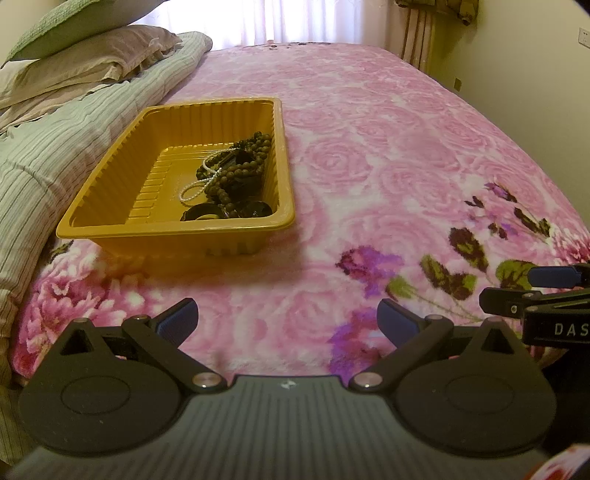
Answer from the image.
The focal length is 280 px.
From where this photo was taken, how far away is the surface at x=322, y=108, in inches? 19.4 inches
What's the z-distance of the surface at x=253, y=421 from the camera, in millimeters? 46 millimeters
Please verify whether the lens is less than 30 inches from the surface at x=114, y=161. yep
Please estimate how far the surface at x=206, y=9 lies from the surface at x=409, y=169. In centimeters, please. 186.0 centimeters
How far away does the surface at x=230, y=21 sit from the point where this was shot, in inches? 54.9 inches
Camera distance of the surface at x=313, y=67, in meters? 0.783 meters
